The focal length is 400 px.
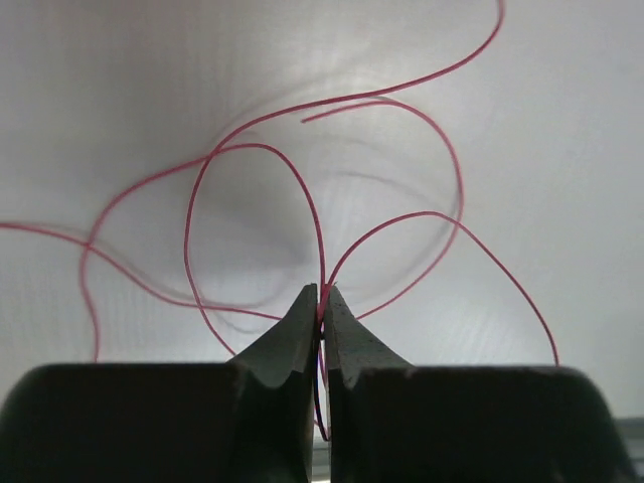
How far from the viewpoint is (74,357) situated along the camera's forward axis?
0.547 feet

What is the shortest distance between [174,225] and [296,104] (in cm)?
6.3

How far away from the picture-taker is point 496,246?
0.581 ft

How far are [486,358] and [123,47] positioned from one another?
219mm

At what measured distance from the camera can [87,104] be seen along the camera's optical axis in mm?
121

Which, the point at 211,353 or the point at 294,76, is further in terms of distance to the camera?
the point at 211,353

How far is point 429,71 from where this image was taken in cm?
13.6

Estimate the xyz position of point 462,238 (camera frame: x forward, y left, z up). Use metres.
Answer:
(0.172, -0.068, 0.006)

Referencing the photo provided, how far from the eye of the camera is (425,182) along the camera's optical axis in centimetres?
15.6

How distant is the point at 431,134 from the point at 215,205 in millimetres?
86

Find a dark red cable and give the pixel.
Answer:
(254, 146)

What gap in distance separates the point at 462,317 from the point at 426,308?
2.3 centimetres

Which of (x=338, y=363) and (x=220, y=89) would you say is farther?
(x=220, y=89)

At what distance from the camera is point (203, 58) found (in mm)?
121

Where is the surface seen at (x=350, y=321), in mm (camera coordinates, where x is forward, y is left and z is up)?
(102, -10, -18)

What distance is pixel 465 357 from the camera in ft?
0.69

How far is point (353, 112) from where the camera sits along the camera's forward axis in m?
0.14

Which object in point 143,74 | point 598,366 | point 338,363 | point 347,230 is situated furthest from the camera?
point 598,366
